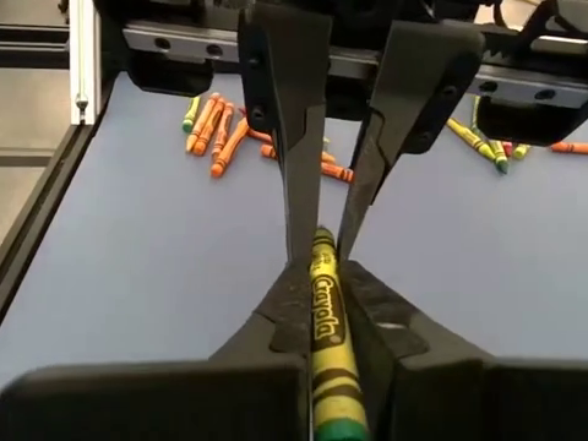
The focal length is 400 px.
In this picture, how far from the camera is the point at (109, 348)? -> 20.7 cm
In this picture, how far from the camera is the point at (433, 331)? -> 6.9 cm
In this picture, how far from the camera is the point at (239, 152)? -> 33.7 cm
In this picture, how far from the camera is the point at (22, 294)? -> 22.6 cm
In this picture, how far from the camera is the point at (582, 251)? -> 28.1 cm
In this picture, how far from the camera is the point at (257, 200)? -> 29.6 cm
